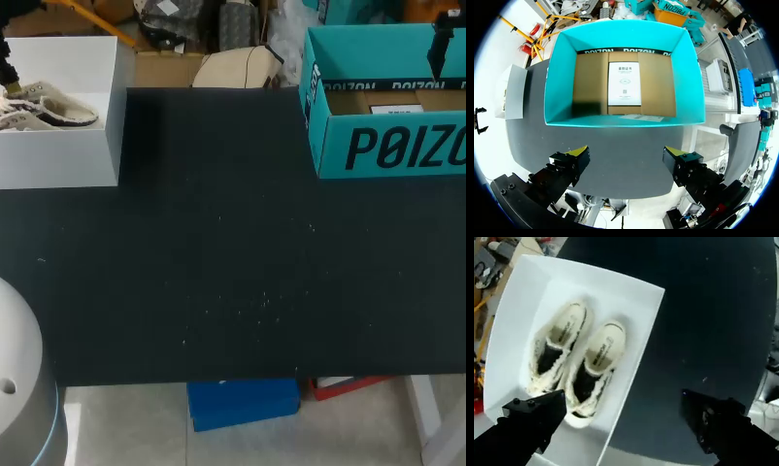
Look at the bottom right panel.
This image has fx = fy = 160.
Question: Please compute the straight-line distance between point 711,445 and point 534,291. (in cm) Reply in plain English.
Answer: The Euclidean distance from point 711,445 to point 534,291 measures 42.9 cm.

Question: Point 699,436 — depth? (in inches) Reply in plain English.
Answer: Along the camera's viewing axis, point 699,436 is 3.3 in out.

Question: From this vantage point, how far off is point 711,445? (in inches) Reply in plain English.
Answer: The range from the camera to point 711,445 is 2.7 in.

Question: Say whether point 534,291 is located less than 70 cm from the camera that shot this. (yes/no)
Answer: Yes.

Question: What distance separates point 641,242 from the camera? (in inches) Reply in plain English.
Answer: Point 641,242 sits 13.8 in from the camera.

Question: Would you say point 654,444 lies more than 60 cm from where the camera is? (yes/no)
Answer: No.

